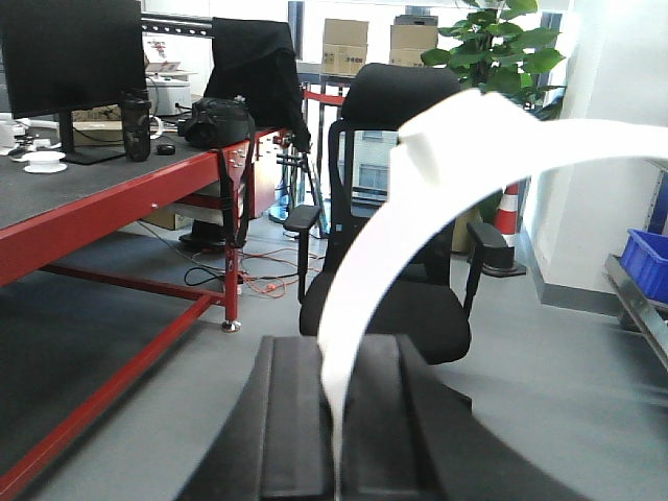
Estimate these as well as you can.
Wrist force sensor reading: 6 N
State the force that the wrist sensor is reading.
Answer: 6 N
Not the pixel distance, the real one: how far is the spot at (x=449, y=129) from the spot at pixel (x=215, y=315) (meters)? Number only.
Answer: 2.22
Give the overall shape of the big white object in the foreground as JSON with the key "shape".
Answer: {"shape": "curved arc"}
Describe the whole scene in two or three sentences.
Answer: This is an indoor workspace with a grey floor, a red-framed table on the left and a black office chair in the middle. A leafy green plant, cardboard boxes and windows are in the background. A curved white object sweeps across the foreground, above dark gripper parts at the bottom.
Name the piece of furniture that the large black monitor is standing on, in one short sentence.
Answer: The monitor is standing on the red-framed table.
